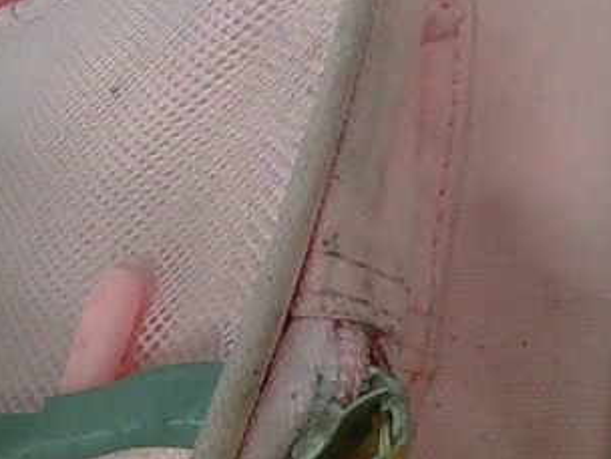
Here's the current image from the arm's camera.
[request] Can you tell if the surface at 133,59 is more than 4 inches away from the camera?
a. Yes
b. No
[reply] a
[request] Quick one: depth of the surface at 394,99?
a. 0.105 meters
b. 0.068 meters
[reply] a
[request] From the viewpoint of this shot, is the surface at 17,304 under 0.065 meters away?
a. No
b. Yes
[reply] a
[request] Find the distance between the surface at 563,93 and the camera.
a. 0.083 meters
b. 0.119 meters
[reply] b
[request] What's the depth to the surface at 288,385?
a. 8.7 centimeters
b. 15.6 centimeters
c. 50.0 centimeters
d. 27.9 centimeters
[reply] a
